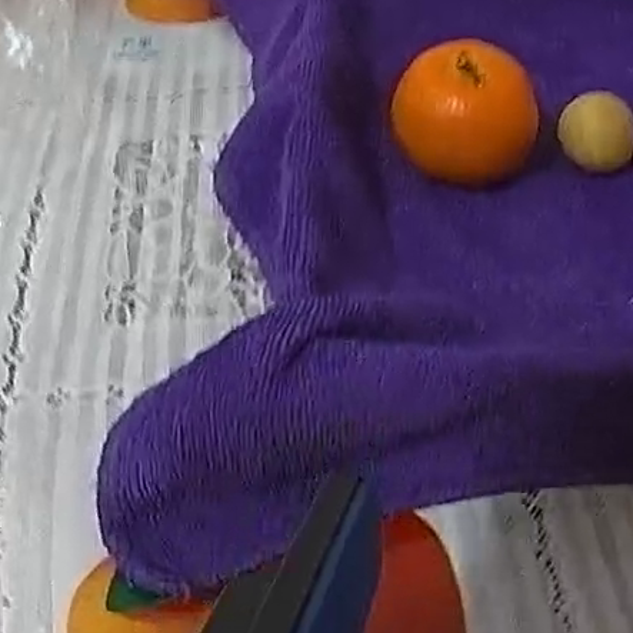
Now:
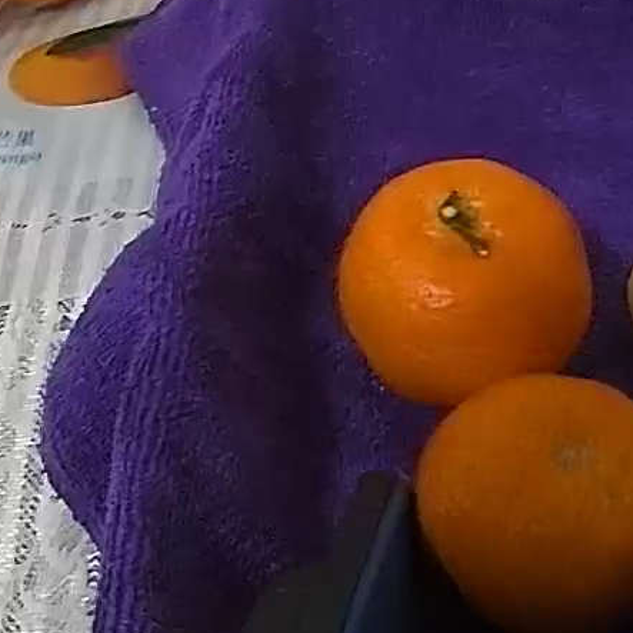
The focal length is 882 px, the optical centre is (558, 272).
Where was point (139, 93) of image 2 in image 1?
[228, 17]
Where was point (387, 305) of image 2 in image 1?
[425, 110]
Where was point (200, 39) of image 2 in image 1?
out of view
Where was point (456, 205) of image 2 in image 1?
[465, 59]
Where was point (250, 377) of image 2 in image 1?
[348, 148]
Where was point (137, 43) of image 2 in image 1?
out of view
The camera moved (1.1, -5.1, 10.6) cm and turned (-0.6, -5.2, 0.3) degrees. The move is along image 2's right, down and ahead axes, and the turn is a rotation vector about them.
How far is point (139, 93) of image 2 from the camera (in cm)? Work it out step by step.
Same point in image 1: (228, 17)
Lens distortion: too large to triangulate
Estimated depth ≈ 19.9 cm
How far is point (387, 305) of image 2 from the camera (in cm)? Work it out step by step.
Same point in image 1: (425, 110)
Lens distortion: small
Corrected for the turn = (425, 110) rotated by (0.6, 5.2, -0.3) degrees = (505, 103)
Disparity in y = 103 - 305 = -202 px
Pixels from centre = 103 - 272 = -169 px
Depth = (focal length * move down - pixels from centre * move ahead) / disparity = (882 * (-5.1) - (-169) * 10.6) / (-202) = (-4498.2 - (-1791.4)) / (-202) = -2706.8 / (-202) = 13.4 cm
